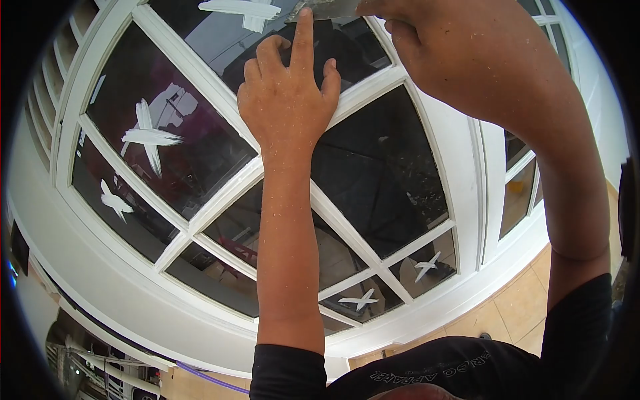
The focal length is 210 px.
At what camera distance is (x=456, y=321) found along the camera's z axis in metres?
0.976

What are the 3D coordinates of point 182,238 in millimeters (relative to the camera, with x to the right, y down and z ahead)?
(-250, 55, 308)

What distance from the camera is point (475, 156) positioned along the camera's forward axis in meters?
0.286

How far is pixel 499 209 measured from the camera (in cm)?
39.8

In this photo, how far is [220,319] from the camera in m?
0.508

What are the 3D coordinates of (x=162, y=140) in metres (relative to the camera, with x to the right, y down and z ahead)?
(-0.225, -0.096, 0.215)

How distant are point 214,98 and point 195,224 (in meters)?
0.210

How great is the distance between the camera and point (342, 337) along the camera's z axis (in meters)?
0.723

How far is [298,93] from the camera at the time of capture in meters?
0.175

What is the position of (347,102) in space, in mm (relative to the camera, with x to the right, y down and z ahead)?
(32, -127, 224)

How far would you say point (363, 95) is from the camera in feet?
0.725

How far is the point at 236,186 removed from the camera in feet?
0.890

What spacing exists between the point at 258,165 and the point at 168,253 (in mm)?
280

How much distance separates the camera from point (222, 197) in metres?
0.278

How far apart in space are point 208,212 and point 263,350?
0.720ft
